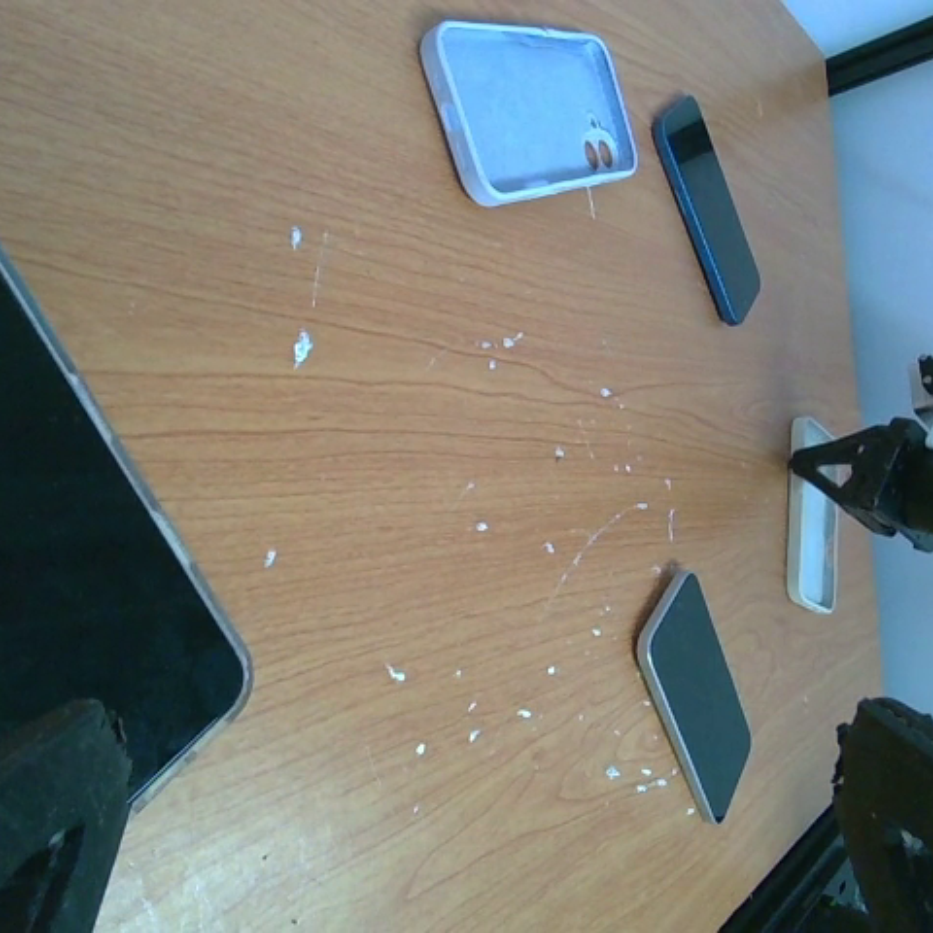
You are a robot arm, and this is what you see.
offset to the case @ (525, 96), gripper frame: 0.8 inches to the right; 3.2 inches up; 13.1 inches forward
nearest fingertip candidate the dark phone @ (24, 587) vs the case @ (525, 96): the dark phone
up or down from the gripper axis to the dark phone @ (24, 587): down
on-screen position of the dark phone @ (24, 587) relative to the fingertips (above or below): above
